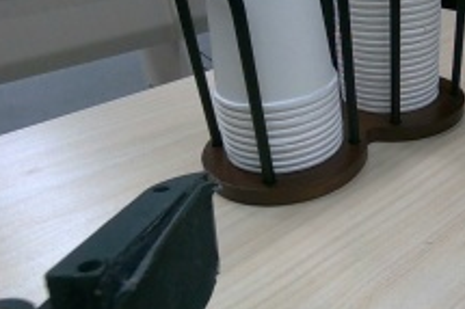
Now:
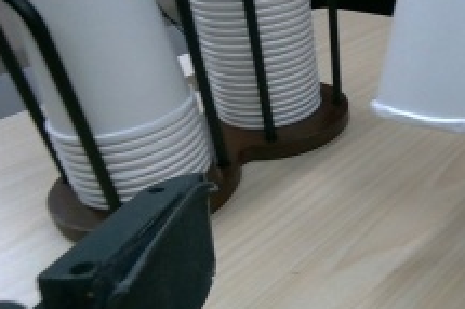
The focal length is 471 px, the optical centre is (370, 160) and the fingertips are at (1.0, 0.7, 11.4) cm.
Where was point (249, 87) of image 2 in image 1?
[383, 73]
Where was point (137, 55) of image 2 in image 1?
[303, 34]
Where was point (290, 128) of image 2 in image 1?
[413, 114]
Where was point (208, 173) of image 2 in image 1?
[341, 148]
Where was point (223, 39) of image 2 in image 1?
[366, 28]
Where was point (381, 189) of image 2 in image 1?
out of view
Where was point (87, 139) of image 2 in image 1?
[256, 106]
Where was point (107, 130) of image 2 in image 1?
[273, 99]
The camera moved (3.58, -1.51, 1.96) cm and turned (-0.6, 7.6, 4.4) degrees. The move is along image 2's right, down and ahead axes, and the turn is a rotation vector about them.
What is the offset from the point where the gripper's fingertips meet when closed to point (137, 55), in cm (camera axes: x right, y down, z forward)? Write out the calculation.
Same point in image 1: (303, 34)
Lens distortion: small
Without the rotation = (303, 34) rotated by (0.6, -7.6, -4.4) degrees = (227, 33)
Disparity in x = 227 - 137 = 90 px
Pixels from centre = 227 - 370 = -143 px
Depth = (focal length · move right - pixels from centre · move ahead) / disparity = (471 · 3.58 - (-143) · 1.96) / 90 = (1686.18 - (-280.28)) / 90 = 1966.46 / 90 = 21.8 cm
Right of the camera = (x - centre x) · depth / focal length = (137 - 370) · 21.8 / 471 = -10.8 cm
Down from the camera = (y - centre y) · depth / focal length = (55 - 160) · 21.8 / 471 = -4.9 cm
Offset = (right, down, depth) - fingertips = (-10.8, -4.9, 21.8) - (1.0, 0.7, 11.4) = (-11.8, -5.6, 10.4) cm
Between the fingers? no
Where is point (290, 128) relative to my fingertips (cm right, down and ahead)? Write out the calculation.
Same point in image 1: (413, 114)
Lens distortion: small
Without the rotation = (413, 114) rotated by (0.6, -7.6, -4.4) degrees = (347, 108)
Disparity in x = 347 - 290 = 57 px
Pixels from centre = 347 - 370 = -23 px
Depth = (focal length · move right - pixels from centre · move ahead) / disparity = (471 · 3.58 - (-23) · 1.96) / 57 = (1686.18 - (-45.08)) / 57 = 1731.26 / 57 = 30.4 cm
Right of the camera = (x - centre x) · depth / focal length = (290 - 370) · 30.4 / 471 = -5.2 cm
Down from the camera = (y - centre y) · depth / focal length = (128 - 160) · 30.4 / 471 = -2.1 cm
Offset = (right, down, depth) - fingertips = (-5.2, -2.1, 30.4) - (1.0, 0.7, 11.4) = (-6.2, -2.8, 19.0) cm
Between the fingers? no
